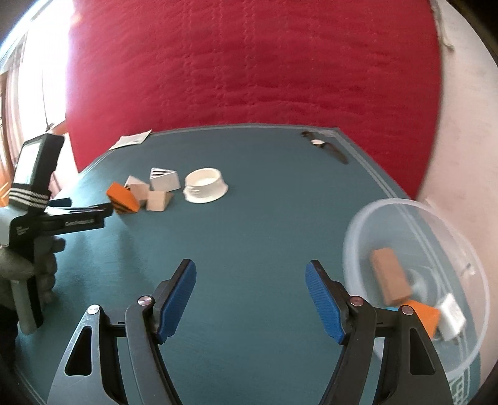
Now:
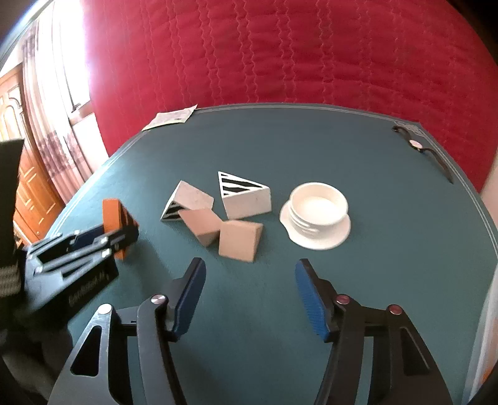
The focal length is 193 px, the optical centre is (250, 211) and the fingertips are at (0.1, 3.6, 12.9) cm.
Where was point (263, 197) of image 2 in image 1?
[173, 178]
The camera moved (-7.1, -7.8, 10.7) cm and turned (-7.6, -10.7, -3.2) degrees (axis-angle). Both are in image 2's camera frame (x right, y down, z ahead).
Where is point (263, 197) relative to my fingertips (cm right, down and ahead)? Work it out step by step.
Match in image 1: (173, 178)
Lens distortion: too large to triangulate
Depth ≈ 16.9 cm
Right of the camera = (x − centre x) × depth / focal length = (263 − 250) × 16.9 / 193 = 1.1 cm
Down from the camera = (y − centre y) × depth / focal length = (197 − 211) × 16.9 / 193 = -1.2 cm
From the fingertips = (right, down, depth) − fingertips = (1.1, -1.2, 16.9) − (0.1, 3.6, 12.9) = (1.0, -4.8, 4.0) cm
Is that point where the fingertips would close? no
